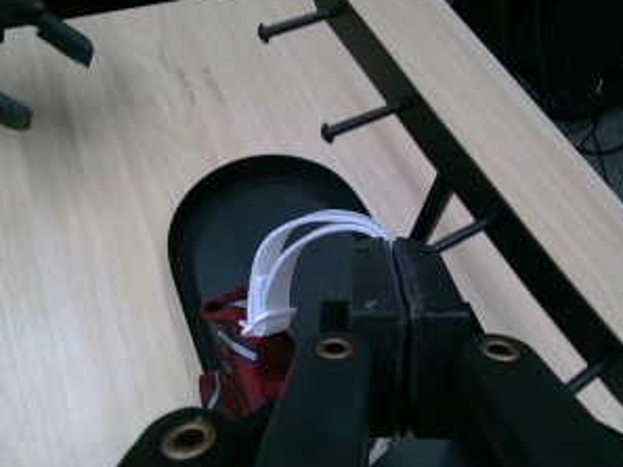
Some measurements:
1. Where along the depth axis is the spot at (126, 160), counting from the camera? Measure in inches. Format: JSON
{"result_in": 16.2}
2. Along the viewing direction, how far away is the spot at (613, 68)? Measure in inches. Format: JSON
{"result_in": 51.3}
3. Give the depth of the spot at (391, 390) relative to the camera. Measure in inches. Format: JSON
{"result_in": 3.1}
